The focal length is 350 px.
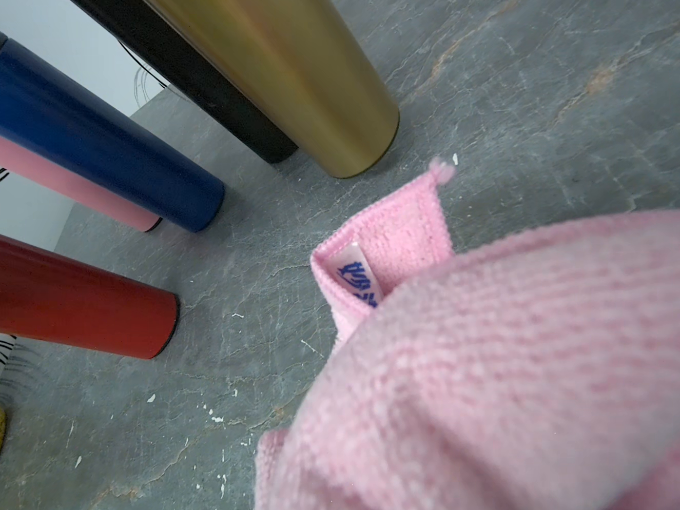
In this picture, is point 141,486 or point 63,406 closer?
point 141,486

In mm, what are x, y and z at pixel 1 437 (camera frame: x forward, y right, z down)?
(483, -454, 229)

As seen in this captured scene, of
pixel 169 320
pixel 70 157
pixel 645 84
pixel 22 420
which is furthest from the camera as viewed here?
pixel 22 420

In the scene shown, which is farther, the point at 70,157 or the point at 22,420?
the point at 22,420

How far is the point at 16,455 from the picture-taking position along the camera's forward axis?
17.57 inches

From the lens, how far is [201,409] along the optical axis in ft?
0.916

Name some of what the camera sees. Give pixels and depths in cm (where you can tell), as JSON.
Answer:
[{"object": "gold thermos", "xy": [252, 47], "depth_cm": 17.9}, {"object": "small label", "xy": [357, 276]}, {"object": "pink cloth", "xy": [535, 366]}, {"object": "blue thermos", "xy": [82, 127], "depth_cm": 27.9}]

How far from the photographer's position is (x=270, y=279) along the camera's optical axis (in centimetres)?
28.7

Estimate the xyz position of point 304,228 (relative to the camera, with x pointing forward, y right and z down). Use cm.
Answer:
(28.4, -2.9, -2.1)

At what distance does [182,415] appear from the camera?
0.950ft

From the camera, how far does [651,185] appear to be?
15.5 cm

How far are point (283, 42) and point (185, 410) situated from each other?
26.8cm

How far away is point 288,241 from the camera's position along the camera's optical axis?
0.291 meters

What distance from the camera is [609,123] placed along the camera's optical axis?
6.88 inches

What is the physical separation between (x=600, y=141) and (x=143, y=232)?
497mm

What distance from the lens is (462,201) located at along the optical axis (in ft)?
0.685

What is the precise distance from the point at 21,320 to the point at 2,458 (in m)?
0.356

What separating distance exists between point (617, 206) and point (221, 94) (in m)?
0.272
